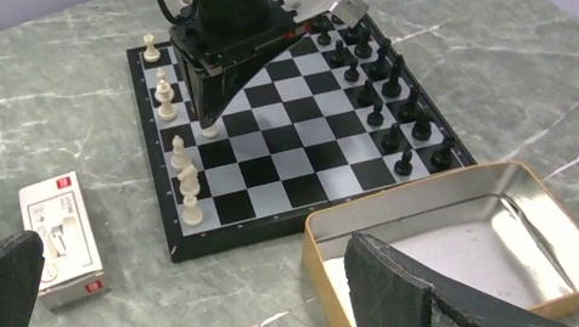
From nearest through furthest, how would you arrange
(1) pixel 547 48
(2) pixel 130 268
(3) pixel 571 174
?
(2) pixel 130 268
(3) pixel 571 174
(1) pixel 547 48

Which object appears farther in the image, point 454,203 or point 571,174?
point 571,174

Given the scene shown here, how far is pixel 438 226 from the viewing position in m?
0.467

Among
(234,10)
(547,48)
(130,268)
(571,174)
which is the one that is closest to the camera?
(234,10)

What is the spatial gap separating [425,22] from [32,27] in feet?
1.599

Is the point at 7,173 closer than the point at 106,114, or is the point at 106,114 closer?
the point at 7,173

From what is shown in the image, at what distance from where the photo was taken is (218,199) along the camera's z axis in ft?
1.503

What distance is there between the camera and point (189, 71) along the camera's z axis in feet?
1.422

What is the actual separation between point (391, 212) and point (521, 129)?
192 mm

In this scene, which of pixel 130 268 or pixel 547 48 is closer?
pixel 130 268

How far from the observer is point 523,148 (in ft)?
1.747

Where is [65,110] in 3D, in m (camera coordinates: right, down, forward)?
(-0.244, -0.058, 0.547)

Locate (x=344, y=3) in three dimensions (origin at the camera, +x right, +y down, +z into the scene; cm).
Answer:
(4.3, -12.9, 44.1)

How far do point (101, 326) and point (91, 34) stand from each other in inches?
15.27

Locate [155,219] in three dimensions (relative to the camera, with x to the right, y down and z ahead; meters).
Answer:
(-0.121, 0.050, 0.462)

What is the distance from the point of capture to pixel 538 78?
598 mm

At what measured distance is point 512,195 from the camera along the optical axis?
1.539 feet

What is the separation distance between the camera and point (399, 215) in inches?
17.67

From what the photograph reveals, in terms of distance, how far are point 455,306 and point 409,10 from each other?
0.629 metres

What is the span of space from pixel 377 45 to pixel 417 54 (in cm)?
4.9

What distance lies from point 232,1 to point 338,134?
0.179 m

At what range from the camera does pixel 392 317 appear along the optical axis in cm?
11.4

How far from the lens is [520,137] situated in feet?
1.777
